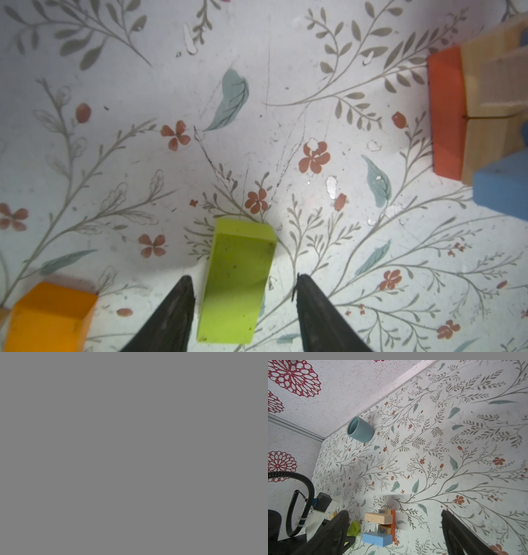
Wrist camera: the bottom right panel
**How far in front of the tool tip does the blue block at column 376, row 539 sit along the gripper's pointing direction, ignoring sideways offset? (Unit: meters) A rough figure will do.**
approximately 0.06 meters

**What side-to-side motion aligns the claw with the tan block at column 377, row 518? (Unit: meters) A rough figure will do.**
left: 0.03 meters

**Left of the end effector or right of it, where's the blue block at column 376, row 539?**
left

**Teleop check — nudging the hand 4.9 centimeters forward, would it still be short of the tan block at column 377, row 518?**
yep

